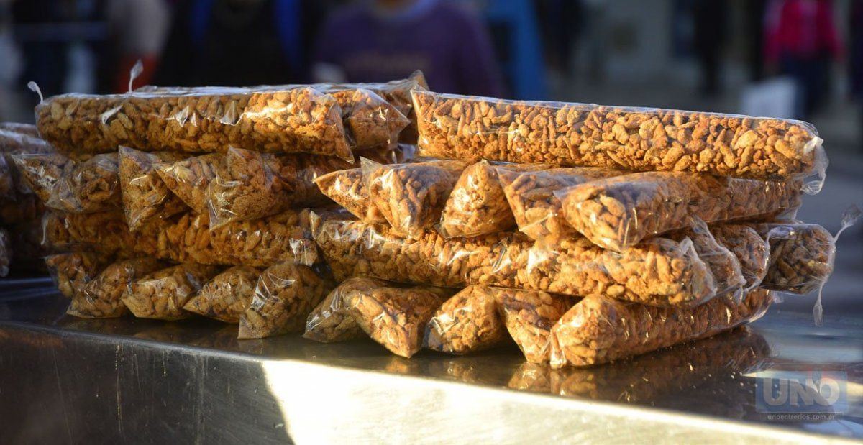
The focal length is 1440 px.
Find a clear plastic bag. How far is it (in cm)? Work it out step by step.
Location: (615, 135)
Endpoints: (418, 121), (823, 152)
Size in the image = √((823 - 418)² + (152 - 121)²) = 406 px
Real size ≈ 23.0 cm
Depth = focal length × real size / size in the image = 1440 × 23.0 / 406 = 81.6 cm
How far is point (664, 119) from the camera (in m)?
0.809
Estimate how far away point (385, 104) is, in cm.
91.5
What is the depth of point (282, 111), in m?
0.881
